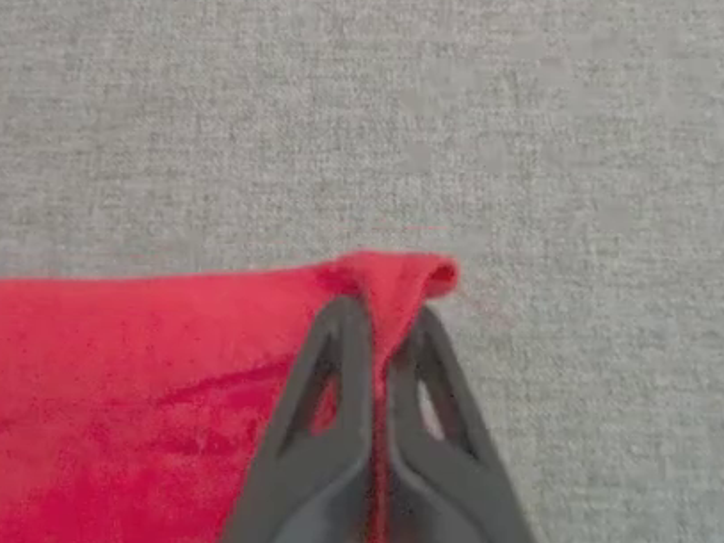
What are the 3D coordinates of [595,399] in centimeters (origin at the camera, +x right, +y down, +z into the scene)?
(4.3, 2.3, 16.2)

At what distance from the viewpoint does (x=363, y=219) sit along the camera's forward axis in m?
0.178

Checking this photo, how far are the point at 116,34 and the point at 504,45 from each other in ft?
0.288

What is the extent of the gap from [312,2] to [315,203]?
0.052 m

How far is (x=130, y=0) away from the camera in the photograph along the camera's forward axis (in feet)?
0.667

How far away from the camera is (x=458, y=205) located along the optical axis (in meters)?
0.177

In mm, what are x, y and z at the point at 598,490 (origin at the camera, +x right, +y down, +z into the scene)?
(42, 38, 157)

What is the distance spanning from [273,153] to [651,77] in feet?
0.268

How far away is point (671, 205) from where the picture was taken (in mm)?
175

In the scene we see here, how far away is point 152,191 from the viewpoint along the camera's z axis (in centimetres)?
18.3

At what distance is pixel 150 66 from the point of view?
7.68 inches

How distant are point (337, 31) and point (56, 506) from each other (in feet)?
0.383

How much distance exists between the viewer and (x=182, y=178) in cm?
18.3

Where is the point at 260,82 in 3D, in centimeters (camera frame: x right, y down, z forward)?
(-2.2, -4.1, 19.2)

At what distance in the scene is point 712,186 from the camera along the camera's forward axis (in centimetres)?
17.6

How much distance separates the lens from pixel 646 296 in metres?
0.168

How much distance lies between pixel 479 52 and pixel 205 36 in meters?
0.062
